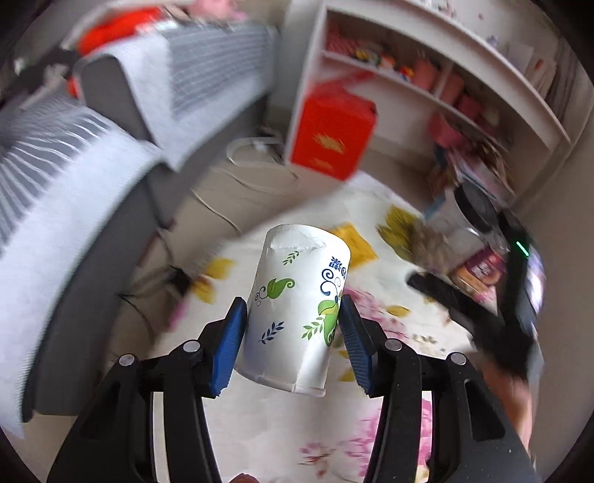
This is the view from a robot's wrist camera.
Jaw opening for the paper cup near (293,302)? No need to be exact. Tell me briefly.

Something like 4 centimetres.

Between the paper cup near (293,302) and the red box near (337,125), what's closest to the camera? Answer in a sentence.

The paper cup is nearer the lens.

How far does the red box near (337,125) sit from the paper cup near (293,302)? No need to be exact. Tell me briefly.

Around 77 centimetres, point to point.

